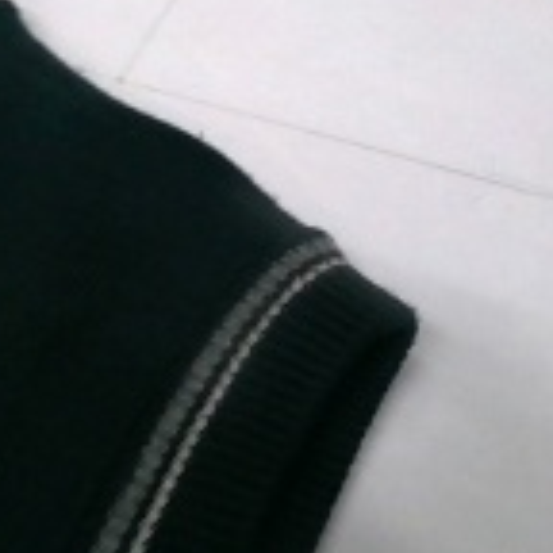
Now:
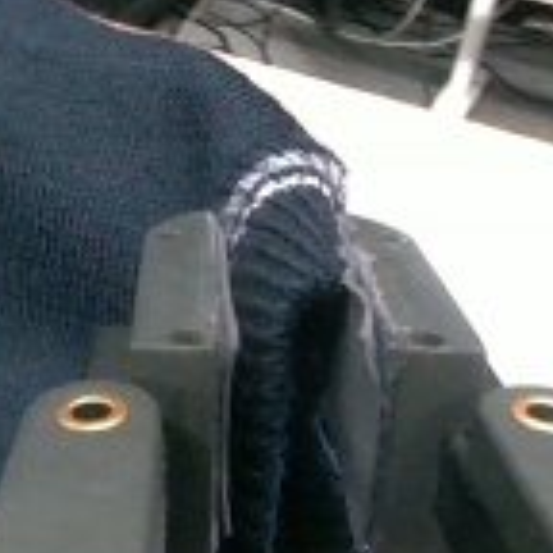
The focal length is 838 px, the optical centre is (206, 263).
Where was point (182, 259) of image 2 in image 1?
moved
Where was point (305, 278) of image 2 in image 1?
moved
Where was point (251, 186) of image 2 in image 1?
moved
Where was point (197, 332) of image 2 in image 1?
moved
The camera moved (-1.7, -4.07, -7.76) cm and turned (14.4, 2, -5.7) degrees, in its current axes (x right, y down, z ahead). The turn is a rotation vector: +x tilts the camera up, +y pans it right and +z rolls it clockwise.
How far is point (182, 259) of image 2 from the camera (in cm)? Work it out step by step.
Same point in image 1: it moved, so can't triangulate
Depth ≈ 9.4 cm
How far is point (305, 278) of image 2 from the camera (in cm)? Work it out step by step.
Same point in image 1: it moved, so can't triangulate
Depth ≈ 9.7 cm
